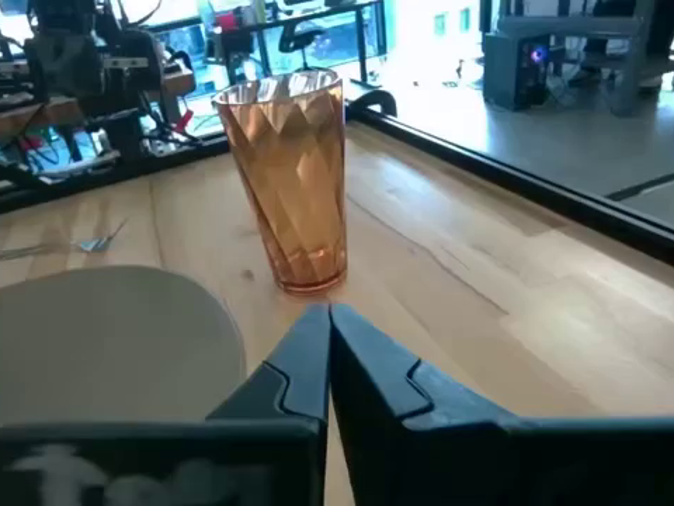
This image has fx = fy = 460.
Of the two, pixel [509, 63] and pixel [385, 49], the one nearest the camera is pixel [509, 63].
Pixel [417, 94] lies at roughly 417 cm from the camera.
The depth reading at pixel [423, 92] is 423 cm.
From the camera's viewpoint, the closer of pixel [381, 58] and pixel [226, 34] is pixel [226, 34].
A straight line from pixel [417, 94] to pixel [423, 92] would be 9 cm long.
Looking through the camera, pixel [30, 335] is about 36 cm away.
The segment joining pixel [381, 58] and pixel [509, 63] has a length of 192 cm.
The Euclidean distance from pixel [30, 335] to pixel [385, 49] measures 512 cm.
